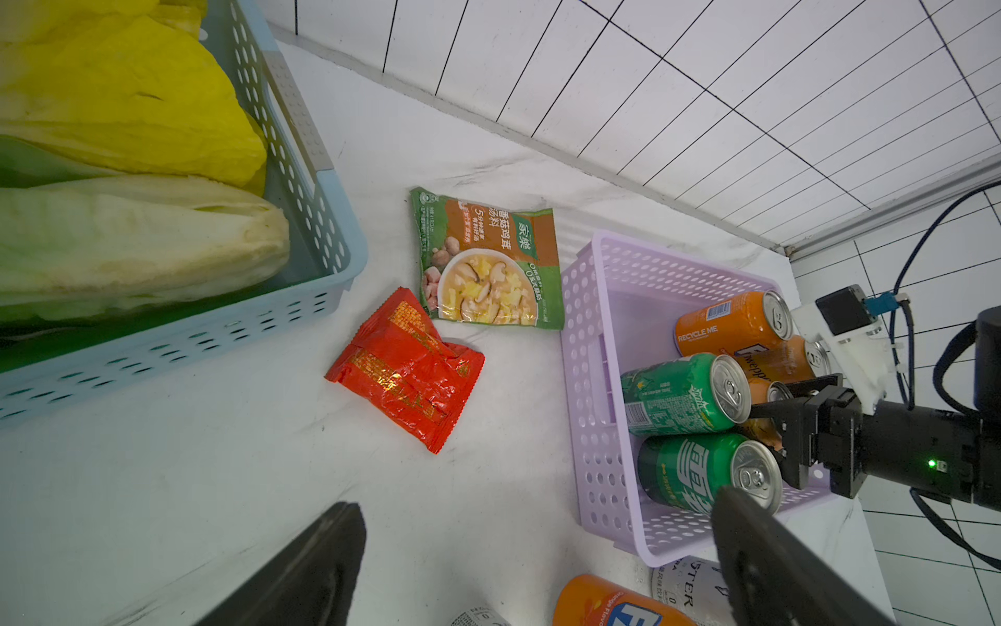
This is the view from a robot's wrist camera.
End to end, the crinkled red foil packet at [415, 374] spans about 9.8cm.
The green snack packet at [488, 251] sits 33.8cm from the camera.
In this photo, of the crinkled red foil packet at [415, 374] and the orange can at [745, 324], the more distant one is the orange can.
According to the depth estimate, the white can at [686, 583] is 30.1cm from the camera.
